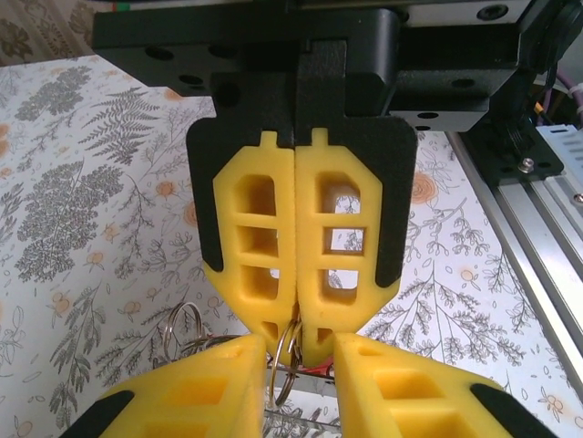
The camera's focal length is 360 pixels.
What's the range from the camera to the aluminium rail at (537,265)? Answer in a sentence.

It's about 27.7cm away.

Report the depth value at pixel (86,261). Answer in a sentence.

The depth is 32.0cm.

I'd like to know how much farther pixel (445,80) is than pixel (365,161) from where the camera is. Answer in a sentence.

Pixel (445,80) is farther by 2.0cm.

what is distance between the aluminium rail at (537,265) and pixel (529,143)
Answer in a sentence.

My estimate is 12.9cm.

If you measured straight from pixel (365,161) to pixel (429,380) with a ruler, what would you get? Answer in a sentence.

The distance is about 4.7cm.

